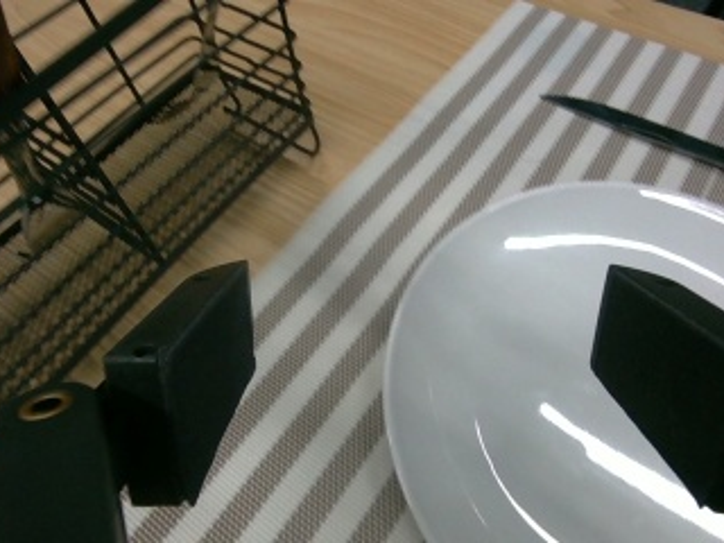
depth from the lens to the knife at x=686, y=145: 0.261 m
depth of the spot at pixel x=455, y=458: 0.185 m
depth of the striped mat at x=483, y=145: 0.277 m
